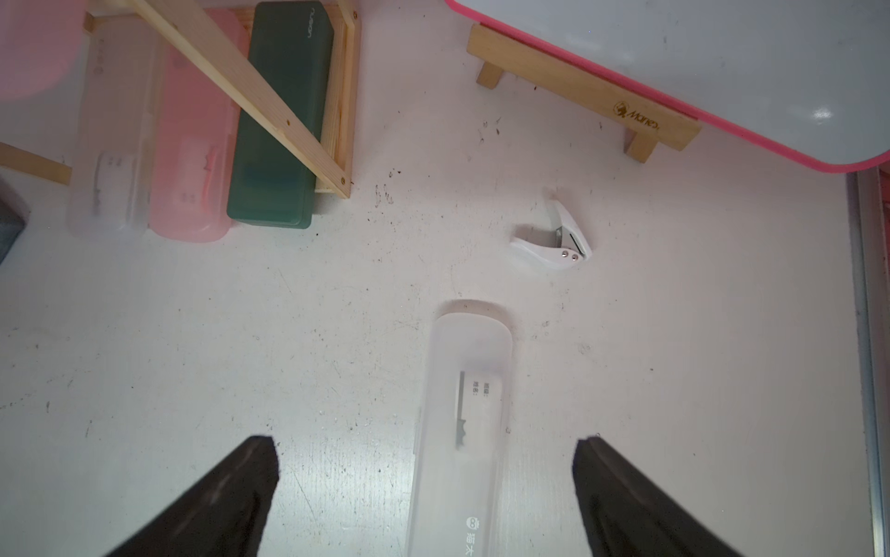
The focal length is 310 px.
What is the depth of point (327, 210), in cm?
32.5
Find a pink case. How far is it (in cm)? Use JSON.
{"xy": [199, 113], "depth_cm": 30.2}
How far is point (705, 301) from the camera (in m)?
0.277
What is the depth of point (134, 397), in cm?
32.8
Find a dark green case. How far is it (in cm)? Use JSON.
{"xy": [292, 39], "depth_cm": 28.8}
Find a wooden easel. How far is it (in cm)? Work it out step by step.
Position in the image: (653, 122)
Endpoints: (467, 52), (683, 147)
Span in the image = √((683 − 467)² + (147 − 52)²) = 236 px
Actual span ≈ 19.1 cm
Depth = focal length × actual span ÷ span in the image = 310 × 19.1 ÷ 236 = 25.1 cm
